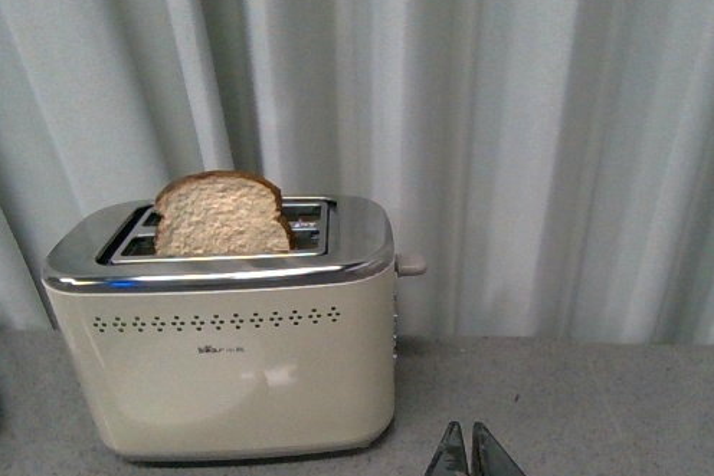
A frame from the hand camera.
the light brown wholewheat bread slice observed depth (mm)	418
TCP lateral offset to the light brown wholewheat bread slice (mm; count right as positive)	-141
